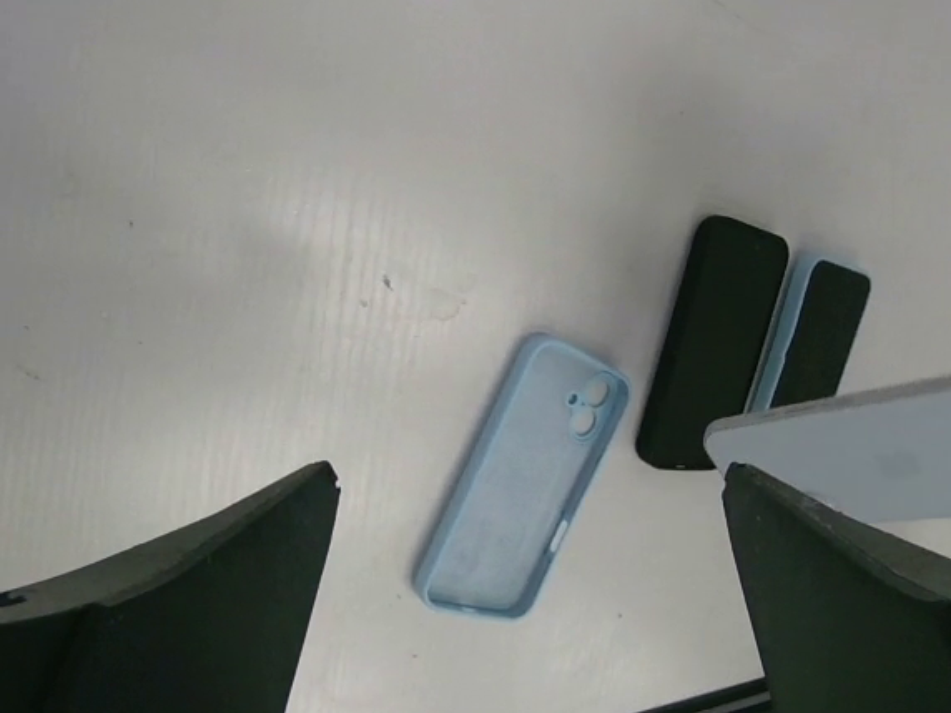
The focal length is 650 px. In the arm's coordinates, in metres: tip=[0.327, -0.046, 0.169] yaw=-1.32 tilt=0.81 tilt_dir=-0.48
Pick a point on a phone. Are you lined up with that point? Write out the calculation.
Phone: pixel (737, 261)
Spot straight below the gripper: (320, 347)
Error right in the picture ≈ 0.239 m
Error up in the picture ≈ 0.020 m
Picture right, in the arm's axes = (cos(yaw), sin(yaw)) = (cos(-1.32), sin(-1.32)) = (0.248, -0.969)
Picture up, in the arm's axes = (-sin(yaw), cos(yaw)) = (0.969, 0.248)
Move = error right × picture right + error up × picture up = 0.239 × (0.248, -0.969) + 0.020 × (0.969, 0.248) = (0.079, -0.227) m
Goal = tip + move = (0.327, -0.046) + (0.079, -0.227) = (0.406, -0.273) m
Distance to move = √(0.079² + (-0.227)²) = 0.240 m
Lined up (within 0.02 m)? 0.240 ≥ 0.02, so no
